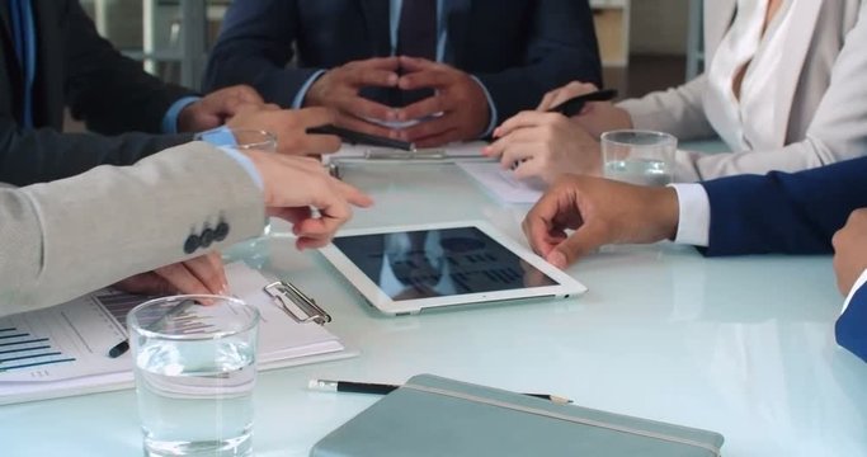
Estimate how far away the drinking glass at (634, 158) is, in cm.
152.4
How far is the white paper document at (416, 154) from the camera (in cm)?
183.9
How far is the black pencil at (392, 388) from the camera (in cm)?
93.7
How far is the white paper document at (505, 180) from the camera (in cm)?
166.1
